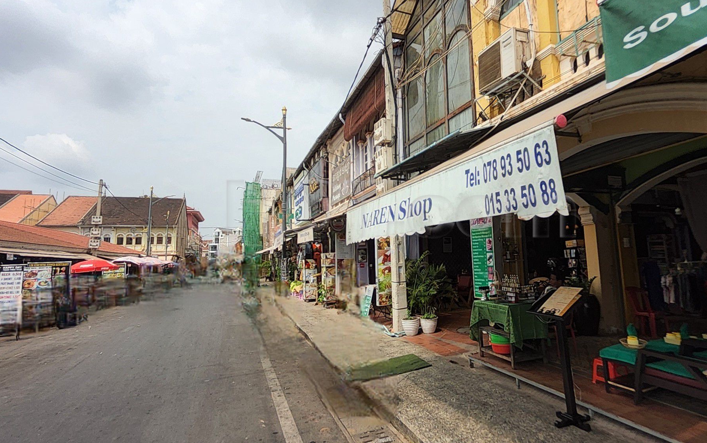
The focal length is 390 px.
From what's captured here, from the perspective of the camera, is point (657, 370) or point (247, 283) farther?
point (247, 283)

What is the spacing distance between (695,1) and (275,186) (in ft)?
144

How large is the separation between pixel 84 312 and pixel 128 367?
44.1 ft

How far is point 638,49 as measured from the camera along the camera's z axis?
10.2ft

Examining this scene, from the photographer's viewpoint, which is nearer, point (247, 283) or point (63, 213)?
point (247, 283)

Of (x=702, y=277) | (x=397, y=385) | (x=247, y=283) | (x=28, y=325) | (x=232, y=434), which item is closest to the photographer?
(x=232, y=434)

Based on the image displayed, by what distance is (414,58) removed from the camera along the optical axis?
35.3 feet

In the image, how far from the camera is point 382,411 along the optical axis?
16.5ft

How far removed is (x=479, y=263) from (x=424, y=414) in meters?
4.22

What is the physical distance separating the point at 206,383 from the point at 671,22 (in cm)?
752

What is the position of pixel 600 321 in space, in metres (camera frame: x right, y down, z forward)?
(5.13, 2.06, 7.59)

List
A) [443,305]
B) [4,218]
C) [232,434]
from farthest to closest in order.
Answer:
[4,218] > [443,305] > [232,434]

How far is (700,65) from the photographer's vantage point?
3.35 meters

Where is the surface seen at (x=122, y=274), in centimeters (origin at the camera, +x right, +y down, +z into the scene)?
(-1528, 355, 2864)

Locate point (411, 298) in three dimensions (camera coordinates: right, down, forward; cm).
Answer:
(148, 188, 956)

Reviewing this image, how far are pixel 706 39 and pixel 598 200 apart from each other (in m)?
5.69

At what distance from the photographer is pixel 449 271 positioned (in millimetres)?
12613

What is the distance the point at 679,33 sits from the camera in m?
2.79

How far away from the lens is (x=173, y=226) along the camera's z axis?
5830 cm

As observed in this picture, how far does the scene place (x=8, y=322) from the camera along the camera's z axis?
13.7 m

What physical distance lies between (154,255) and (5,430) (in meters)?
53.6

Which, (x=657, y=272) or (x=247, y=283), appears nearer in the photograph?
(x=657, y=272)

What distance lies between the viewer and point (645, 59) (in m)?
3.01
